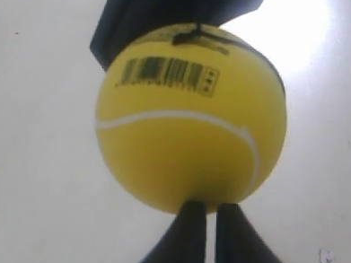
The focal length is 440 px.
Q: What is the Euclidean distance between the ball at (191,116) and point (346,220)? Measure in inches.
A: Roughly 8.2 inches.
Q: Distance of the printed barcode at (168,74) from camera < 9 inches?
A: Yes.
Q: What distance separates the ball at (191,116) from the camera? Measure in inches.
A: Roughly 4.8 inches.
Q: Which is at a greater distance from the camera, point (29,74) or point (346,220)?
A: Point (29,74).
Q: Is the distance from the camera to point (195,259) smaller than the distance from the camera to point (1,147)?
A: Yes.
